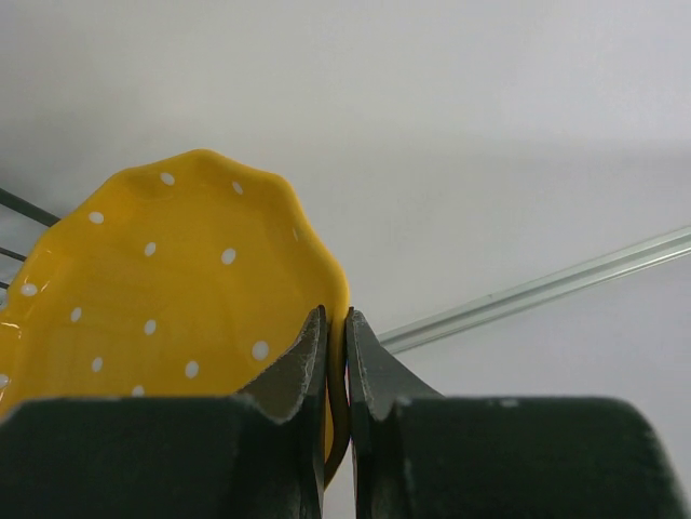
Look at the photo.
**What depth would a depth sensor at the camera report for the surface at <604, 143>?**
roughly 33.2 centimetres

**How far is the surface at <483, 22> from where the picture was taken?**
roughly 21.4 centimetres

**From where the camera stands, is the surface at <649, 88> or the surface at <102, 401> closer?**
the surface at <102, 401>

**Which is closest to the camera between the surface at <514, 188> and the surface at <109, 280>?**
the surface at <109, 280>

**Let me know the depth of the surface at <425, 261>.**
roughly 44.3 centimetres

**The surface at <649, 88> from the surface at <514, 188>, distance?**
roughly 11.2 centimetres

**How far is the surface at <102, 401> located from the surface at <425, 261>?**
roughly 42.3 centimetres

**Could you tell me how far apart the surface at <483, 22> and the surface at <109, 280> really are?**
roughly 22.7 centimetres

